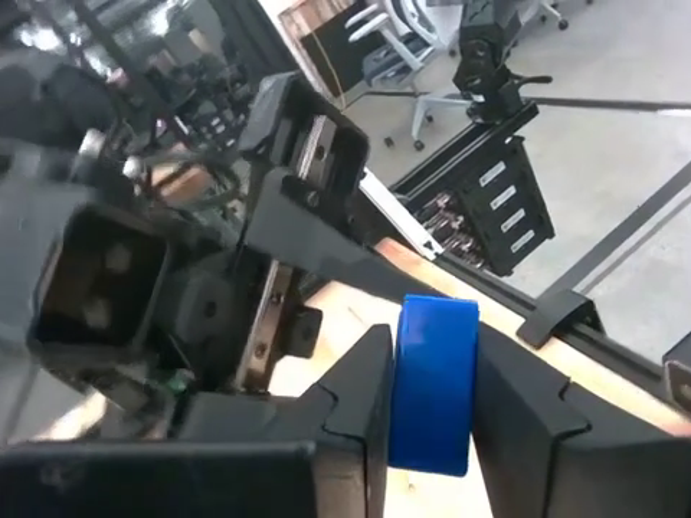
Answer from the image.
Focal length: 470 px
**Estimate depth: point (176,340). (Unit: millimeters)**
162 mm

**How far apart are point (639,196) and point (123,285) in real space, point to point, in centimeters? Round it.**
186 cm

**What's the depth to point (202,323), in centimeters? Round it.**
16 cm

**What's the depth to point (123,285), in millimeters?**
152 mm

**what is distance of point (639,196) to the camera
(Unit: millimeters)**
1598 mm

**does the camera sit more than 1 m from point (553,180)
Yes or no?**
Yes

